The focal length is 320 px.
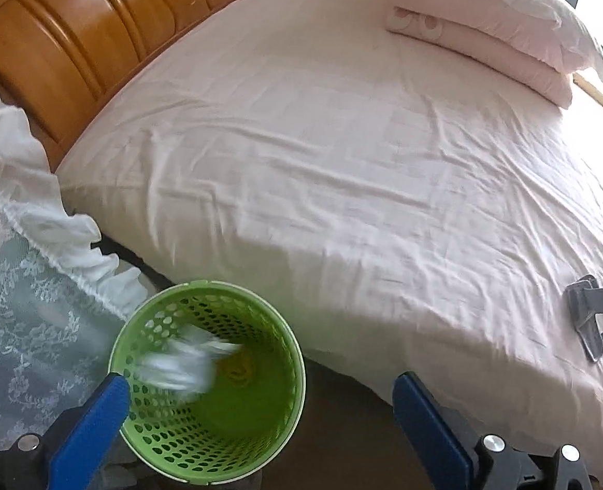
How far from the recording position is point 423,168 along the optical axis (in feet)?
1.790

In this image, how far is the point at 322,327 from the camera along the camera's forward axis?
0.439 meters

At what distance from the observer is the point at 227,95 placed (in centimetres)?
64.4

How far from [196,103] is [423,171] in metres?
0.487

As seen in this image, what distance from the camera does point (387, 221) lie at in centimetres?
49.1

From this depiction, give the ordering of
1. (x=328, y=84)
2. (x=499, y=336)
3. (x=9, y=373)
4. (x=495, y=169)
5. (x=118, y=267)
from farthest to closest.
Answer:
1. (x=328, y=84)
2. (x=495, y=169)
3. (x=118, y=267)
4. (x=499, y=336)
5. (x=9, y=373)

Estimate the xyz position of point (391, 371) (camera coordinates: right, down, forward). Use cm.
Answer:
(14.2, 18.6, 44.5)

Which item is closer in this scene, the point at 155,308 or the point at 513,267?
the point at 155,308

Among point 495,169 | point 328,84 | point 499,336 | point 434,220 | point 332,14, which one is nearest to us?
point 499,336

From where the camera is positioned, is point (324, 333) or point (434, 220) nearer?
point (324, 333)

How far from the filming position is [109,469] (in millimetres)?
464

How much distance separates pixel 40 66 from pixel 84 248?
53.5 cm

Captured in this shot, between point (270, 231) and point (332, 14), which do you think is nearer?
point (270, 231)

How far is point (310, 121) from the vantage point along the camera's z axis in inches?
23.56

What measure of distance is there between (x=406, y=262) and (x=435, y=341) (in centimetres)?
12.1

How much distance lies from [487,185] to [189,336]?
0.617 meters

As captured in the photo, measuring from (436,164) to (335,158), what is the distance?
0.193 m

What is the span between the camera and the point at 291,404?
365 millimetres

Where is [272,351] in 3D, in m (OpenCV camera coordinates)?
(-0.051, 0.196, 0.568)

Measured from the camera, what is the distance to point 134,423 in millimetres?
345

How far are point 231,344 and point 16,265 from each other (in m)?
0.399

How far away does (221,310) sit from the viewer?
0.479 m

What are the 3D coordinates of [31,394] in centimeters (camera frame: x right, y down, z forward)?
(-34.1, 18.1, 26.4)
